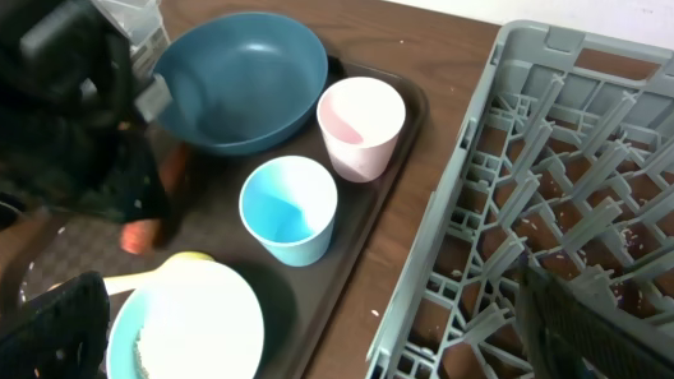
Prompt: Compute the distance along the gripper's forward axis from the finger tips to the brown tray near column 298, row 290. Measure in millimeters.
Response: Approximately 208 millimetres

Prompt: How far laterally do the gripper fingers have to travel to be aligned with the cup near column 360, row 110 (millimeters)?
Response: Right: 51 millimetres

Prompt: how far in front of the tool tip is the cup near column 360, row 110, along the approach
Measure in millimeters.
Response: Approximately 299 millimetres

Prompt: What left-right shift would put the TCP in line with the brown tray near column 298, row 290 (millimeters)?
Response: Left: 6 millimetres

